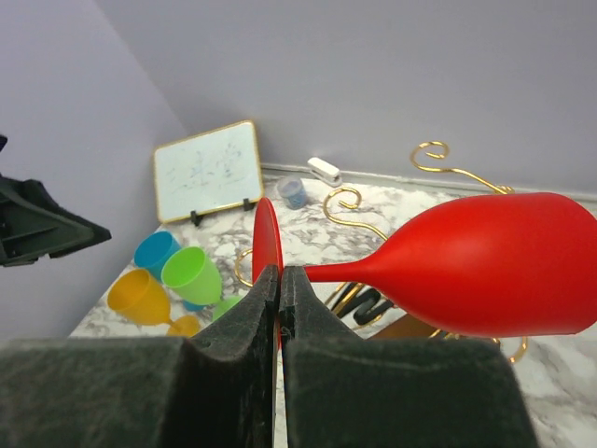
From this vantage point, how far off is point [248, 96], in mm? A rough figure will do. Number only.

856

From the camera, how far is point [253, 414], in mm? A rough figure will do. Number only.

61

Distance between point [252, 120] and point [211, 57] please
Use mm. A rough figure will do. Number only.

173

